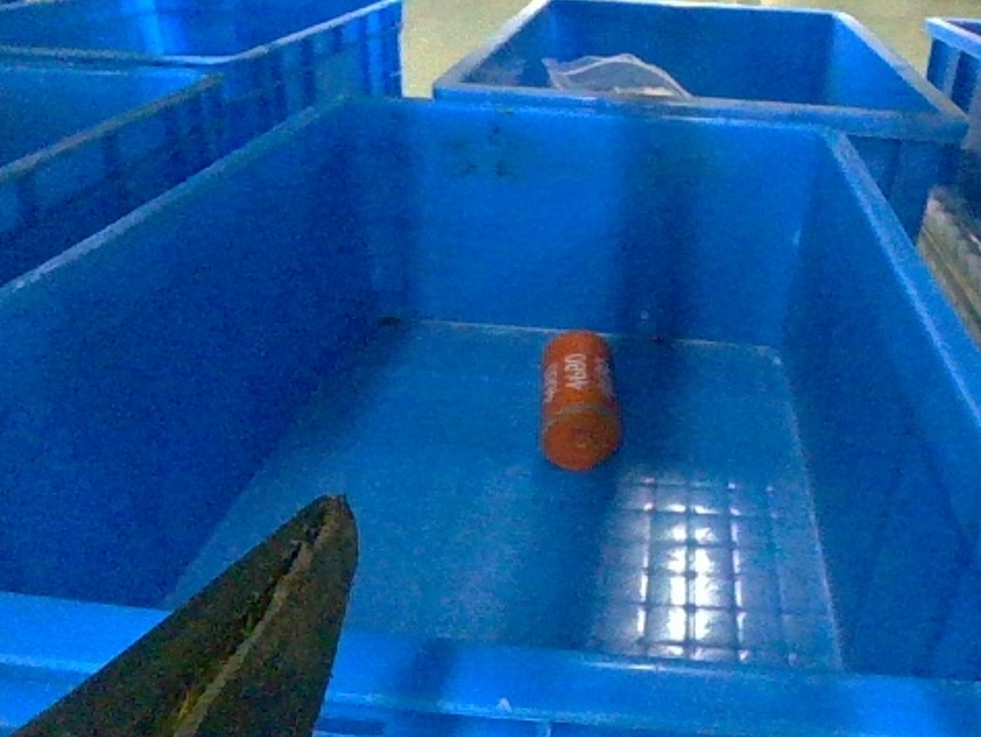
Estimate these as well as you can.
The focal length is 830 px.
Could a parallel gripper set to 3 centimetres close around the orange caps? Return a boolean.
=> False
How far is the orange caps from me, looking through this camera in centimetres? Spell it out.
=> Forty-six centimetres.
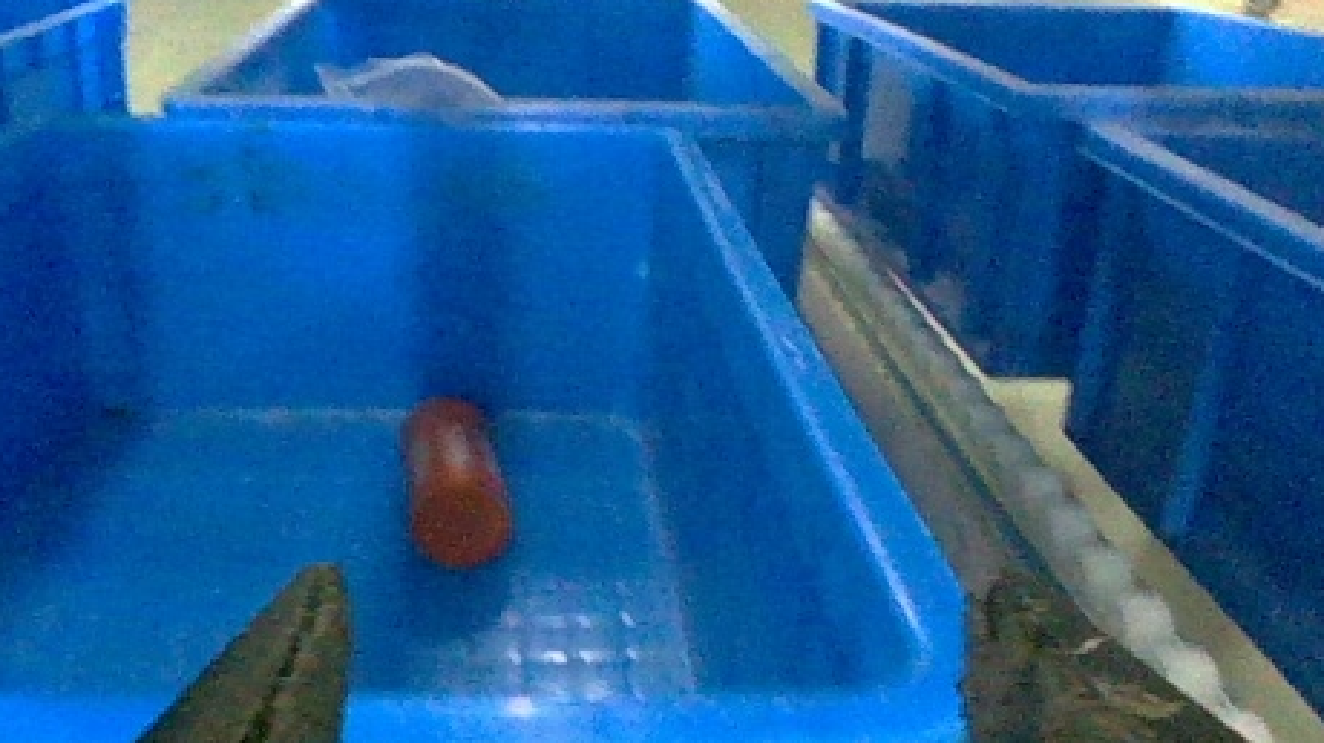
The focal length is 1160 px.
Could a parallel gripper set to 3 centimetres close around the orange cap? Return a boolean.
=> False
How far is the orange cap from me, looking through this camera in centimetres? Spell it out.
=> Forty-nine centimetres.
